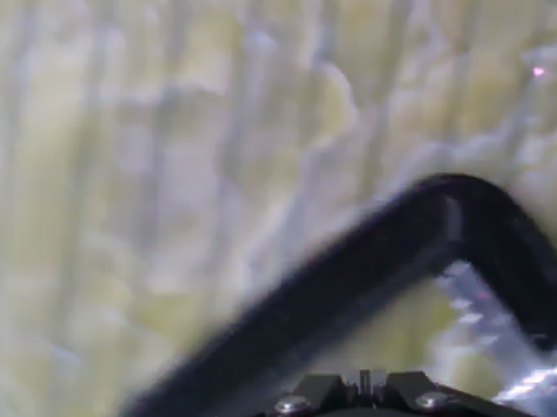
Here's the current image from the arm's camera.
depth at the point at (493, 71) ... 0.408 m.
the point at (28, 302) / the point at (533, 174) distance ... 0.295 m.
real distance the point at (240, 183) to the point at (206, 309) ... 0.075 m.
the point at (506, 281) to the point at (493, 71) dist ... 0.119 m.
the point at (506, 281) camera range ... 0.404 m.
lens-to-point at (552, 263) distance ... 0.401 m.
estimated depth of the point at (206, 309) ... 0.436 m.
